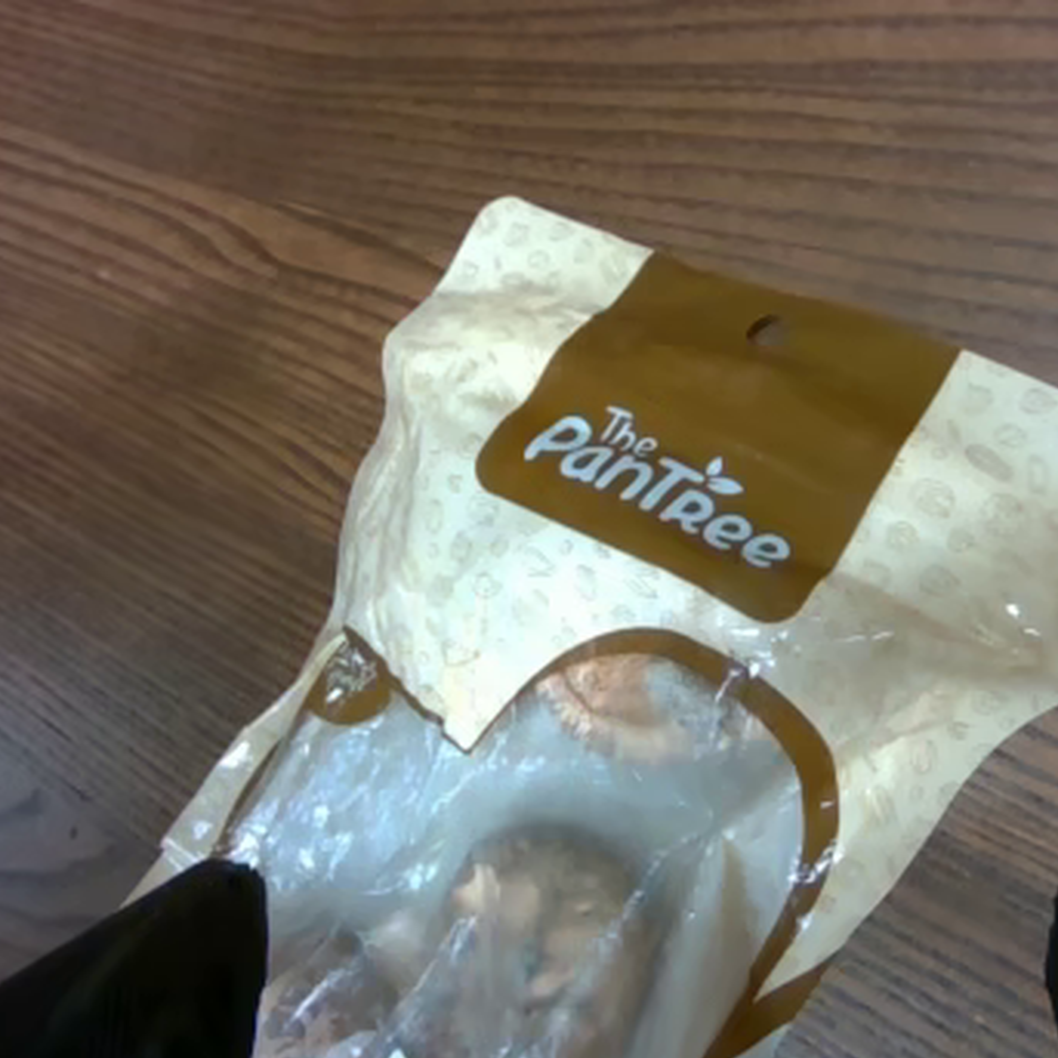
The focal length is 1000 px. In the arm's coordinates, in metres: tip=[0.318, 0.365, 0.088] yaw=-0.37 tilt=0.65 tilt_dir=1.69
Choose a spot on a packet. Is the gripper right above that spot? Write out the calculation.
Packet: pixel (751, 541)
Going straight down, the gripper lands at: (822, 818)
Gap right in the picture ≈ -0.010 m
Gap up in the picture ≈ 0.045 m
Picture right, in the arm's axes = (cos(yaw), sin(yaw)) = (cos(-0.37), sin(-0.37)) = (0.932, -0.362)
Picture up, in the arm's axes = (-sin(yaw), cos(yaw)) = (0.362, 0.932)
Move = gap right × picture right + gap up × picture up = -0.010 × (0.932, -0.362) + 0.045 × (0.362, 0.932) = (0.007, 0.046) m
New position = tip + move = (0.318, 0.365) + (0.007, 0.046) = (0.325, 0.411) m
Distance to move = √(0.007² + 0.046²) = 0.047 m
Lined up (within 0.02 m)? 0.047 ≥ 0.02, so no
